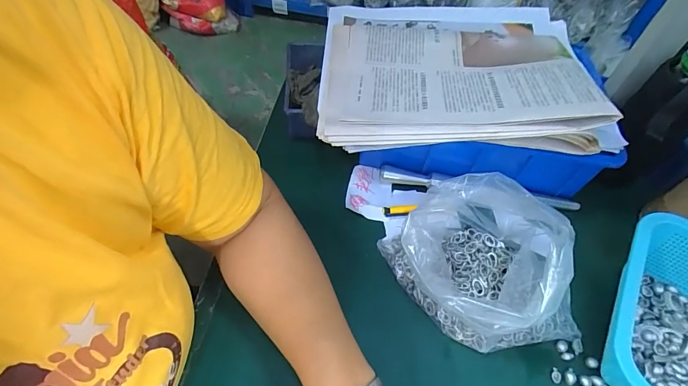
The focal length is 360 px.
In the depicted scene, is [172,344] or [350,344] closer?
[172,344]

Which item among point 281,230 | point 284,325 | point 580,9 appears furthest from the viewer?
point 580,9

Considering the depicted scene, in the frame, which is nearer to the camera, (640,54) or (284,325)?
(284,325)

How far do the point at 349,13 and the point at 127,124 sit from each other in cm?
41.0

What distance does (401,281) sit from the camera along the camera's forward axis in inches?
14.78

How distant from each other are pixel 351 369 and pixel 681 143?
0.427 m

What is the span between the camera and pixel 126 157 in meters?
0.188

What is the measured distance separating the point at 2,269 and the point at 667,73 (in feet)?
1.766

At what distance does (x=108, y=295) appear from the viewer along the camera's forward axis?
189 millimetres

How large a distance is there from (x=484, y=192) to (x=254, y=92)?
151.9 cm

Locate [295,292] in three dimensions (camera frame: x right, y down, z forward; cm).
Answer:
(-3.8, 7.8, 28.4)

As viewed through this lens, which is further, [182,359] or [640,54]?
[640,54]

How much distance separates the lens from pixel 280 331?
0.287 metres

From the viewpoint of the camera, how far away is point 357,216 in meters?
0.418

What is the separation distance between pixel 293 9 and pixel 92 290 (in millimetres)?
2326

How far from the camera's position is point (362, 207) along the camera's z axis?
427 millimetres

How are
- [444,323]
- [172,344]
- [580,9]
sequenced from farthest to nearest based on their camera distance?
[580,9], [444,323], [172,344]

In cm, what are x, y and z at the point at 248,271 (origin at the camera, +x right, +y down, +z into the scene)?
(-7.5, 6.2, 28.8)

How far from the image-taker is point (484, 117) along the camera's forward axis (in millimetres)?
359

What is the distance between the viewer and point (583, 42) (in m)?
1.533

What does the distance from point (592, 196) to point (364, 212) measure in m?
0.312

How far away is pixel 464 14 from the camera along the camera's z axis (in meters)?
0.499

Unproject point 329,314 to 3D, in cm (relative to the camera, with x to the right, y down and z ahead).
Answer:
(-1.2, 9.6, 28.7)
